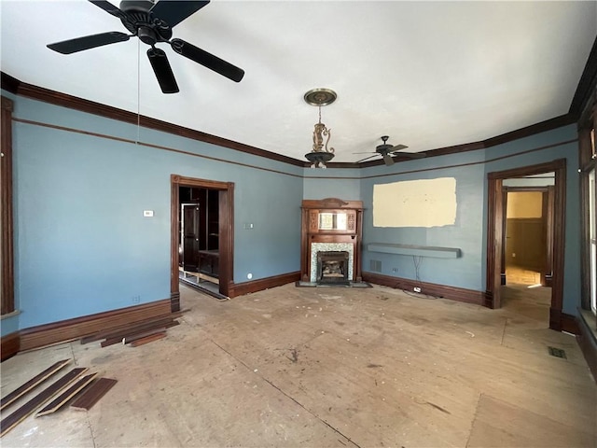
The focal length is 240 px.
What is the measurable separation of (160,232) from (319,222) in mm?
3396

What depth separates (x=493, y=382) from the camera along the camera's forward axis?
2.24 meters

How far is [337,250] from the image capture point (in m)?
5.87

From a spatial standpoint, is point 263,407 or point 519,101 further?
point 519,101

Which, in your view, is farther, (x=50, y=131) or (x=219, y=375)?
(x=50, y=131)

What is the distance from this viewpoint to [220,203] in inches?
184

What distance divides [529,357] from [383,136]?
3411mm

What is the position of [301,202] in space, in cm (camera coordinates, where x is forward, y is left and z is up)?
(600, -8, 54)

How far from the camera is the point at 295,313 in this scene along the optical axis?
3.89 m

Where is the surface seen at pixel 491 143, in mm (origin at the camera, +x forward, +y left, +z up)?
(4219, -3353, 1405)

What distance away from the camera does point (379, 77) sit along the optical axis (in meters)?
2.38

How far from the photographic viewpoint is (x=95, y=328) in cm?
311

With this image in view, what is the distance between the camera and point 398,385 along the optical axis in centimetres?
217

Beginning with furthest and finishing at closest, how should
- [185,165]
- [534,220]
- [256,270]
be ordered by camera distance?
1. [534,220]
2. [256,270]
3. [185,165]

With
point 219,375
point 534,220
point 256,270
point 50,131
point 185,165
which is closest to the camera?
point 219,375

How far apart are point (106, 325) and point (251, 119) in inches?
134

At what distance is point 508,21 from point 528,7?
0.12 m

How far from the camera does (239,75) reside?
6.13 feet

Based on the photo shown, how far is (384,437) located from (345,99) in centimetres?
314

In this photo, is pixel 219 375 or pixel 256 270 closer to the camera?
pixel 219 375

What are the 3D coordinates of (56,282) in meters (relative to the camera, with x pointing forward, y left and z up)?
(2.88, 2.87, -0.69)

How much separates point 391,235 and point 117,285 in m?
5.16

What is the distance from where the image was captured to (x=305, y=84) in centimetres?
253
